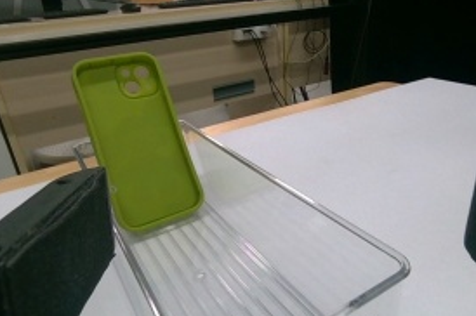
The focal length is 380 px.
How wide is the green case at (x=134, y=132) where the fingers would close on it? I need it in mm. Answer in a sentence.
Measured across, the green case at (x=134, y=132) comes to 74 mm.

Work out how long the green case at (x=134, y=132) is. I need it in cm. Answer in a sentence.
The length of the green case at (x=134, y=132) is about 15 cm.

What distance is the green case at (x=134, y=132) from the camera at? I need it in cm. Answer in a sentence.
The green case at (x=134, y=132) is at a depth of 33 cm.

